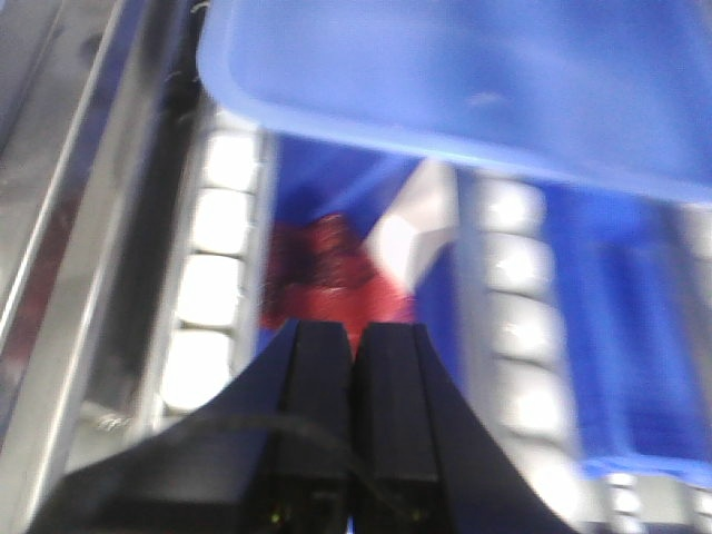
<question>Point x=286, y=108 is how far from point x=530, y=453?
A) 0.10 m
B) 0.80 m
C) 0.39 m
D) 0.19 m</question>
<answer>D</answer>
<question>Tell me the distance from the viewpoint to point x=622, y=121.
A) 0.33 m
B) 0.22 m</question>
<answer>A</answer>
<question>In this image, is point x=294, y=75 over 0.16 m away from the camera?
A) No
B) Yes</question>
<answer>B</answer>
